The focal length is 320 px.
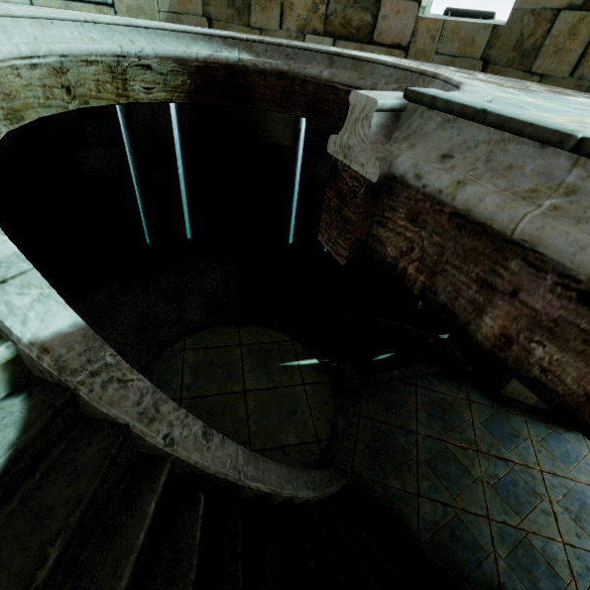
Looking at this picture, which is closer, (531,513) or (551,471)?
(531,513)

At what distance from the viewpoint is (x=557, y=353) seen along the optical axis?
90 centimetres

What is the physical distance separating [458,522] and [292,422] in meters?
2.56

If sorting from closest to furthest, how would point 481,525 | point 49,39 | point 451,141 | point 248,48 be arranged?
point 451,141
point 49,39
point 248,48
point 481,525

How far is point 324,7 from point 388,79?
361 cm

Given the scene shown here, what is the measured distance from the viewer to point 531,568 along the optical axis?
378 centimetres

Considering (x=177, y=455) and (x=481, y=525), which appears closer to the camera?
(x=177, y=455)

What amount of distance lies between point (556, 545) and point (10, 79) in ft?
24.5

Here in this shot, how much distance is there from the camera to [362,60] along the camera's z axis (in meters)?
3.27

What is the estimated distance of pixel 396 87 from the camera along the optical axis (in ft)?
9.78

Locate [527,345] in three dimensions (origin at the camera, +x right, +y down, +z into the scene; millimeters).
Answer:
(717, 158, 965)

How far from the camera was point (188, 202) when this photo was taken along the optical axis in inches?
290

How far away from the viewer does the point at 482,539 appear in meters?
3.96

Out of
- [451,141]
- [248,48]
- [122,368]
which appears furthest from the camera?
[248,48]

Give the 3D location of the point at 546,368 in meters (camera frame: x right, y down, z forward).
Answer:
(0.75, 0.22, 0.93)

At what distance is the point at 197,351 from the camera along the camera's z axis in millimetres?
5802

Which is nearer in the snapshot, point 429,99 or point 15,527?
point 429,99

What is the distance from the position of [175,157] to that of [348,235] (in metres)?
6.41

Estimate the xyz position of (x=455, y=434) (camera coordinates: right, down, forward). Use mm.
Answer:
(2605, 2274, 5048)

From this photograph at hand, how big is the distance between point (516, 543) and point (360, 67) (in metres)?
5.98

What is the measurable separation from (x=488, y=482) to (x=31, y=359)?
18.4ft

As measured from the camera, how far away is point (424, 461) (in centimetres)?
467

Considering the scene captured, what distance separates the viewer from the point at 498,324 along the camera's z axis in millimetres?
1028
